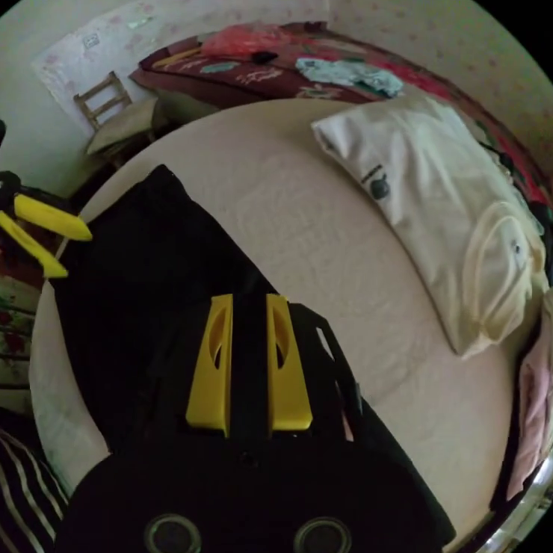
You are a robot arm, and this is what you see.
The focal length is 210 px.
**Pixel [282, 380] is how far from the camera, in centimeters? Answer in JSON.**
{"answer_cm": 7.0}

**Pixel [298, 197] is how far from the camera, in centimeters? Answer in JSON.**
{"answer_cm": 29.8}

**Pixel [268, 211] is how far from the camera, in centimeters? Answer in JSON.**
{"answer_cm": 28.9}

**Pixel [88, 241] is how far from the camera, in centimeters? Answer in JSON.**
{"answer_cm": 26.2}

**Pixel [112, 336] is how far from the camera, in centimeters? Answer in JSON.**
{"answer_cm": 21.3}

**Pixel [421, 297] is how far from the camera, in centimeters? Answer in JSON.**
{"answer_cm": 24.5}

